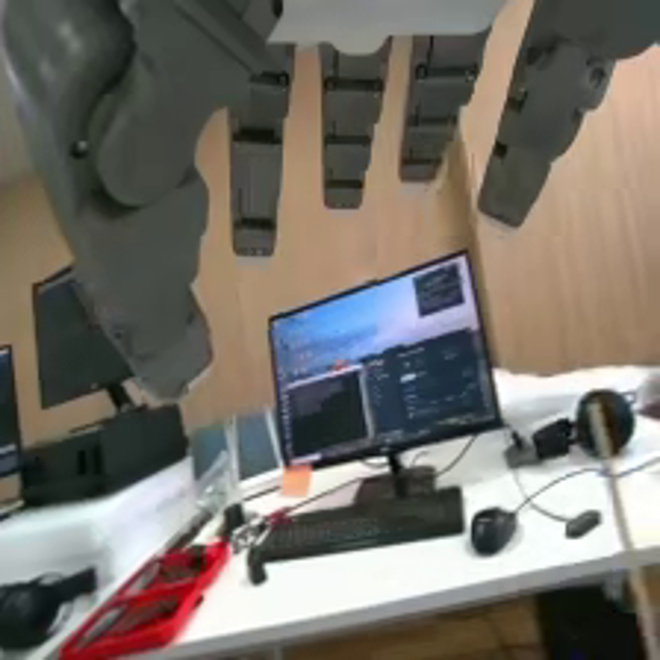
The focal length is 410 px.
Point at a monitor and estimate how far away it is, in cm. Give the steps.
Pixel: (402, 363)
Edges: (278, 392), (483, 339)
Size in pixels = sqrt((483 - 278)^2 + (392 - 339)^2) = 212 px
True size: about 52.5 cm
Distance from the camera = focal length * true size / size in pixels = 410 * 52.5 / 212 = 101.5 cm
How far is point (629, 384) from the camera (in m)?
0.939
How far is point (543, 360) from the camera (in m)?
2.284
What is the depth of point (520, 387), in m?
0.958
